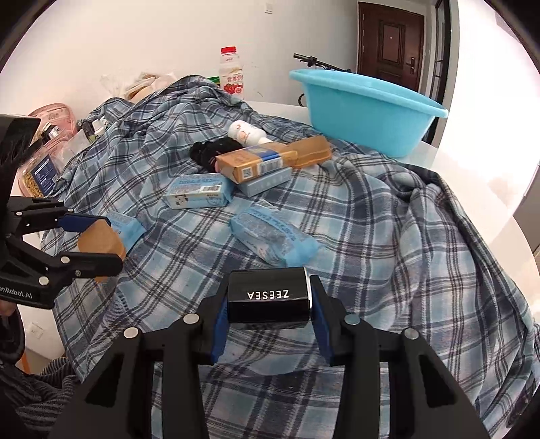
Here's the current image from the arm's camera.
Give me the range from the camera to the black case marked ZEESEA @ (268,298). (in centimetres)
9.3 centimetres
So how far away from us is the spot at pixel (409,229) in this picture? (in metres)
0.158 metres
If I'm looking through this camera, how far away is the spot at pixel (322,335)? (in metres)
0.077 metres
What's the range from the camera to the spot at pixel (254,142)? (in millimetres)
294 millimetres
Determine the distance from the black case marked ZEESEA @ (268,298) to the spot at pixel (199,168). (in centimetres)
24.5 centimetres
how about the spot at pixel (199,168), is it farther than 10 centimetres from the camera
yes
